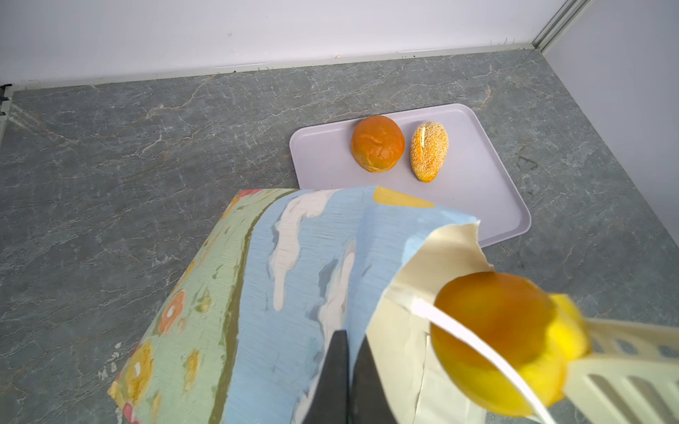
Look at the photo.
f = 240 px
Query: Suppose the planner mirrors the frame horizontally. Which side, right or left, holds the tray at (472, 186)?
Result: left
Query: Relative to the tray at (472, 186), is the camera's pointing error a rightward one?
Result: no
